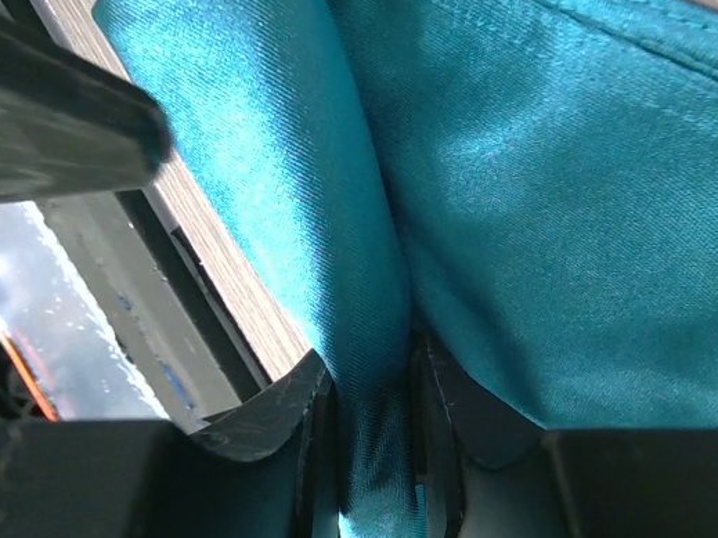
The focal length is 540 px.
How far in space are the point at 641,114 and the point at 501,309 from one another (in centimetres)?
5.3

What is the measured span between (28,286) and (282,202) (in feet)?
1.401

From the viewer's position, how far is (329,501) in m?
0.100

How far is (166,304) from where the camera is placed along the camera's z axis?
0.269m

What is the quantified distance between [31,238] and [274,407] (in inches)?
13.89

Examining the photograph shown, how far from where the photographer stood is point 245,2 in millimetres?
95

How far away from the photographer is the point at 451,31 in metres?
0.104

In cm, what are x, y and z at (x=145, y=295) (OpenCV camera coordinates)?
(-10.8, 1.4, 28.1)

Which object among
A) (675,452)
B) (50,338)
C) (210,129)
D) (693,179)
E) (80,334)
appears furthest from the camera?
(50,338)

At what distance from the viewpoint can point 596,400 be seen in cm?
11.8

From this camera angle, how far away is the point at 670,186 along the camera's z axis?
89 mm

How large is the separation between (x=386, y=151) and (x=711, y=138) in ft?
0.225

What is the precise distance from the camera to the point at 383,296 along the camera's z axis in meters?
0.117

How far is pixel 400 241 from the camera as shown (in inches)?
5.44

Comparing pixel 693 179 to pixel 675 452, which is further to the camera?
pixel 693 179

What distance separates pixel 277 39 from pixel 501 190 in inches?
2.06

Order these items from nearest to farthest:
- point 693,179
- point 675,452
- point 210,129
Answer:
point 675,452 < point 693,179 < point 210,129

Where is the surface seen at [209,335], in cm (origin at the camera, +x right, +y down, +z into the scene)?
(-7.0, 3.2, 26.0)

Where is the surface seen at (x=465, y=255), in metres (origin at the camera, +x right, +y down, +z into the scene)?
(0.025, -0.003, 0.125)

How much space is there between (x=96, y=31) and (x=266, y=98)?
0.441 ft

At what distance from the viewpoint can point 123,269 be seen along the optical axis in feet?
0.931

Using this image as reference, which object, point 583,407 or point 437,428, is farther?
point 583,407

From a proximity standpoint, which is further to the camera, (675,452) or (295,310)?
(295,310)
